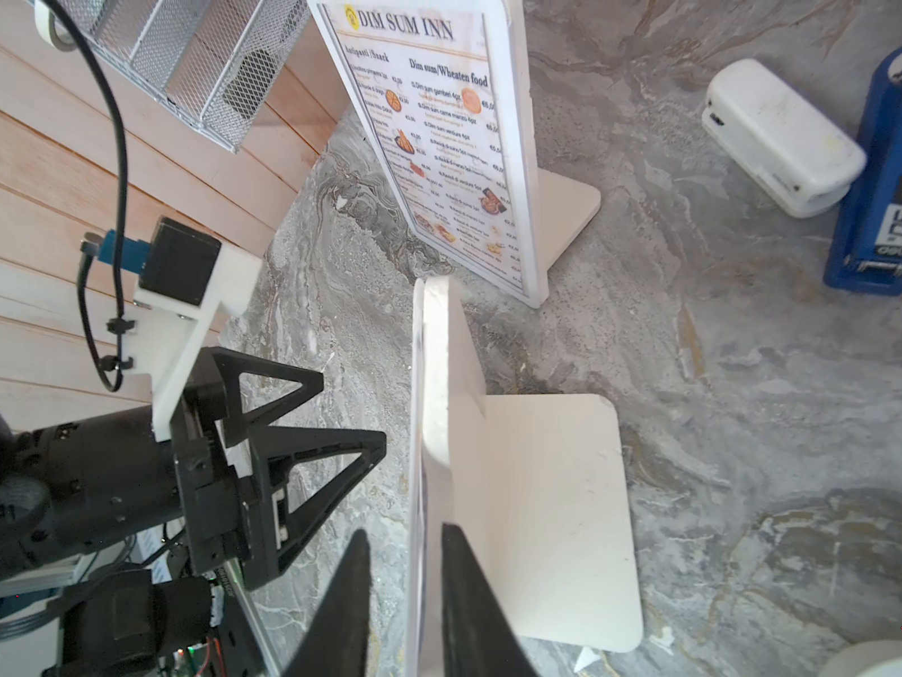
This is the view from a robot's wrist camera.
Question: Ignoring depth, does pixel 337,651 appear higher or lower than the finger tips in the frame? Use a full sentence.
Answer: In the frame, pixel 337,651 appears lower than the finger tips.

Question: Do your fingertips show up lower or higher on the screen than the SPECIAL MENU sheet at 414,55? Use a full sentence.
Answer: The fingertips are lower in the picture.

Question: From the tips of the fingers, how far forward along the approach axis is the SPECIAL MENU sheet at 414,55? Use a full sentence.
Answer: Ignoring sideways offset, the SPECIAL MENU sheet at 414,55 is ahead of the fingertips along the gripper's axis by 18.7 centimeters.

